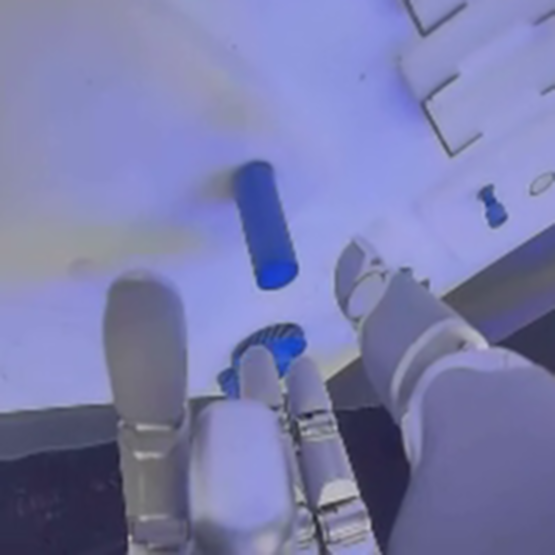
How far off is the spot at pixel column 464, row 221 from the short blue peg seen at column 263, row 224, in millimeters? 166
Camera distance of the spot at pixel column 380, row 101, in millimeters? 158
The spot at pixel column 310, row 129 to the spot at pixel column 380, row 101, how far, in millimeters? 31
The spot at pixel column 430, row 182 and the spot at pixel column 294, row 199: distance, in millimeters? 78
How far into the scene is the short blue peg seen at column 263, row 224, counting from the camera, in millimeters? 142
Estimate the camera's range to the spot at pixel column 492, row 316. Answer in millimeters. 482
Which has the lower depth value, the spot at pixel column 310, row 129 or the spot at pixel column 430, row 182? spot at pixel column 310, row 129
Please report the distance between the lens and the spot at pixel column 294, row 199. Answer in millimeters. 192
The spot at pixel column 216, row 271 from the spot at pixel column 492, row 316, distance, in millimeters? 431
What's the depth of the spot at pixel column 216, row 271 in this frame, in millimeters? 216
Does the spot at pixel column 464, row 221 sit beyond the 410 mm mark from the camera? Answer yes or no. No.
